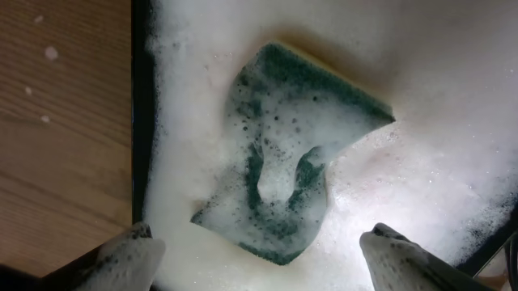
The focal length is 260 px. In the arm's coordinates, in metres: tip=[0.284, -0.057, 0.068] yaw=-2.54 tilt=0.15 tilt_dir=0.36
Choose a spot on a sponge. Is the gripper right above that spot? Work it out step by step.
Sponge: pixel (299, 153)
Spot straight below the gripper: (272, 172)
Error right in the image ~ 0.014 m
Error up in the image ~ 0.011 m
Image right, in the arm's axes = (cos(yaw), sin(yaw)) = (cos(-2.54), sin(-2.54)) = (-0.824, -0.566)
Image up, in the arm's axes = (-sin(yaw), cos(yaw)) = (0.566, -0.824)
Move = error right * image right + error up * image up = 0.014 * (-0.824, -0.566) + 0.011 * (0.566, -0.824) = (-0.005, -0.017) m
Goal = tip + move = (0.284, -0.057) + (-0.005, -0.017) = (0.279, -0.074) m
Distance to move = sqrt((-0.005)**2 + (-0.017)**2) = 0.018 m
Lined up (within 0.02 m)? 0.018 < 0.02, so yes
